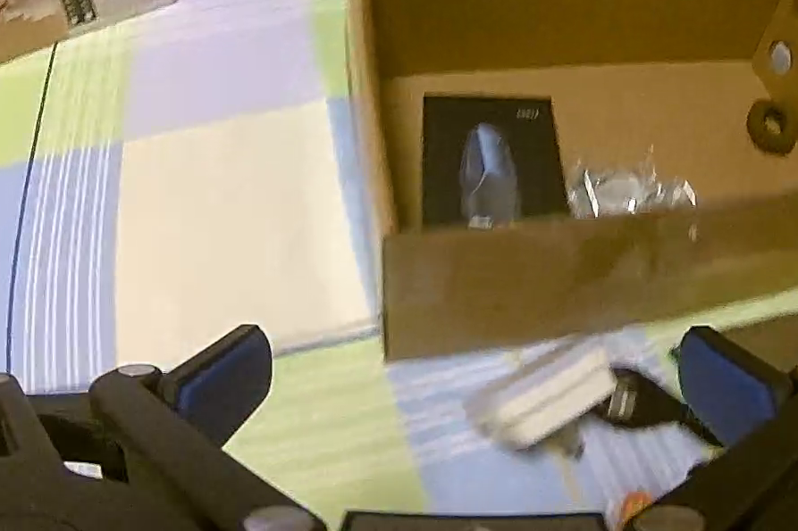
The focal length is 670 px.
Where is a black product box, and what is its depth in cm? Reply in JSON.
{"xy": [495, 159], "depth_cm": 37.1}
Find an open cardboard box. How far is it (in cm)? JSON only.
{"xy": [629, 293], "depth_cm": 32.1}
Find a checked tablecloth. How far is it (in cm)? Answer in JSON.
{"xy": [75, 177], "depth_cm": 38.3}
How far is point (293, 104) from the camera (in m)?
0.443
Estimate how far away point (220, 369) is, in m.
0.112
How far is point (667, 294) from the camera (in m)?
0.335
